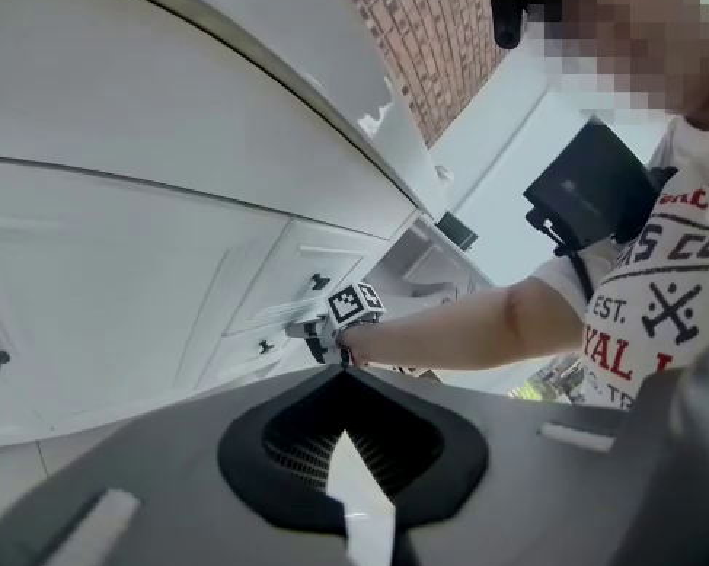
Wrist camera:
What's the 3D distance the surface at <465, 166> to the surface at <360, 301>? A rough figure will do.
About 1337 mm

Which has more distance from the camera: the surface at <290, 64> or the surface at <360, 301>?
The surface at <360, 301>

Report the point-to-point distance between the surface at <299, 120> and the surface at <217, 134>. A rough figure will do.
About 59 mm

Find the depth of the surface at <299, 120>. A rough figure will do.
About 130 mm

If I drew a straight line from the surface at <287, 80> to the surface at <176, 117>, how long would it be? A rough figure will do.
About 67 mm

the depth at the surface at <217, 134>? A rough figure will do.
About 104 mm

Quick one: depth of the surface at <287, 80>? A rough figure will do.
About 91 mm

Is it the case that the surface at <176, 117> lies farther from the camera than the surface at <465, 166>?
No

